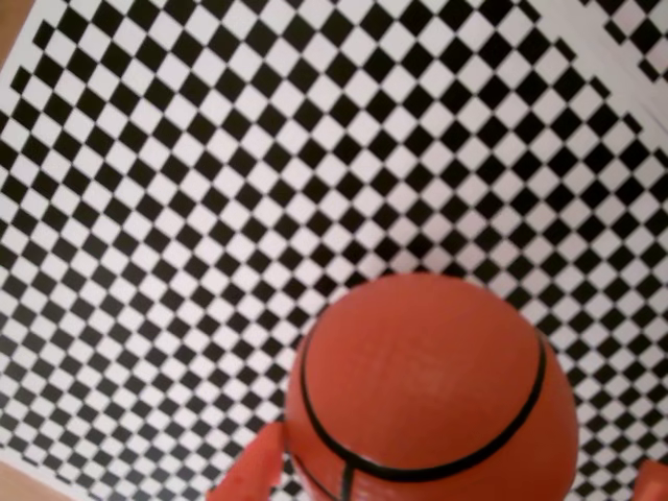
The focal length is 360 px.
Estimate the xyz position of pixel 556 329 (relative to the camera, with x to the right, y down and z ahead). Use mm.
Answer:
(70, 23, 113)

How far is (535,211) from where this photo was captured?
0.103 m

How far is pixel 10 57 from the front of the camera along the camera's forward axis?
0.095 meters

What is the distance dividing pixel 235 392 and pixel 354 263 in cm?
6.0

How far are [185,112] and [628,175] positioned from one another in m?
0.123

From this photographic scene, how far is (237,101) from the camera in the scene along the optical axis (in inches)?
3.80

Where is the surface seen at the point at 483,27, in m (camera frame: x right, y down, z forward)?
(0.038, -0.057, 0.091)

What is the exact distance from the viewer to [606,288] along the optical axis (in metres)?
0.109

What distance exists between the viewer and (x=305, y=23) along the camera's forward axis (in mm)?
92

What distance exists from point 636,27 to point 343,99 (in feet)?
0.252

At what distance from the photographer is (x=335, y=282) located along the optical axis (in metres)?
0.111

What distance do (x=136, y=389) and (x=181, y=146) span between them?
0.269 ft

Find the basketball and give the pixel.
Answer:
(434,391)

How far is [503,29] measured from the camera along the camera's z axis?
0.091 metres

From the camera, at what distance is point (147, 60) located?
94 mm
